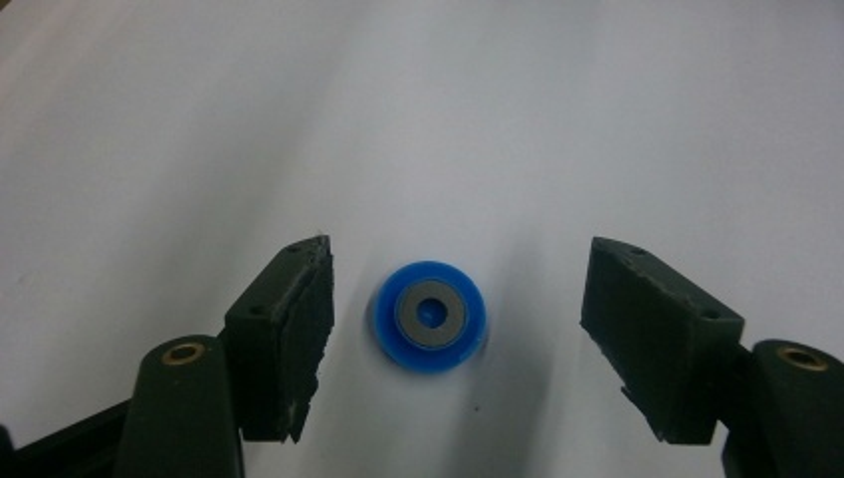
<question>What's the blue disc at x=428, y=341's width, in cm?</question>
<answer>About 2.9 cm</answer>
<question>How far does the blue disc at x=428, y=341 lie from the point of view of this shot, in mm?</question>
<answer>About 111 mm</answer>
